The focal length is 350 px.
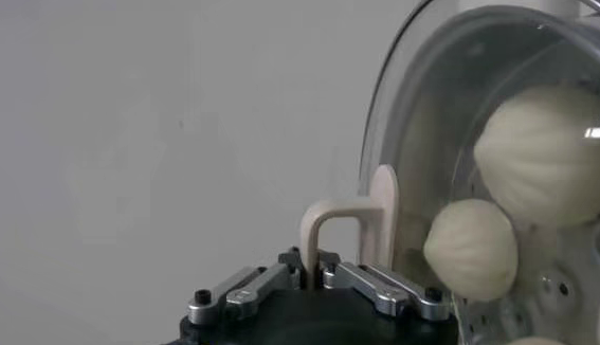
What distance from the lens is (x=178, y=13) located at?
48.9 cm

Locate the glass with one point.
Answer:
[548,155]

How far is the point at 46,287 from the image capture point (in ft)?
1.682

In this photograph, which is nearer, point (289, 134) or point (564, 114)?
point (564, 114)

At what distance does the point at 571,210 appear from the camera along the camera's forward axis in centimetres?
17.3

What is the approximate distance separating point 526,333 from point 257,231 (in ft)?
1.152

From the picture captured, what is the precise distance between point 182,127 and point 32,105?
8.88 inches

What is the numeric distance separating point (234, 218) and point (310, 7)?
1.040ft

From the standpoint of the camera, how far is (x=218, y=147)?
1.656 ft

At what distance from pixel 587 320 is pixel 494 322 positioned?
88mm

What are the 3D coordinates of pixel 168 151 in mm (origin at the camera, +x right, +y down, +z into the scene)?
(-193, -30, 505)

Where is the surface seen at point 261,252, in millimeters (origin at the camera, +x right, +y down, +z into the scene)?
(-57, 119, 518)

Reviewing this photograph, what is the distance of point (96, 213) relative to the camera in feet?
1.668

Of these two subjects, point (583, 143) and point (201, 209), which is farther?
point (201, 209)

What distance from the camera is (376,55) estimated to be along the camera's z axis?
1.626 ft

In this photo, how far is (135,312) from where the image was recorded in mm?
519

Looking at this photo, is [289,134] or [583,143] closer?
[583,143]

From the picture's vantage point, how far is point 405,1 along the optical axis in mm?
492
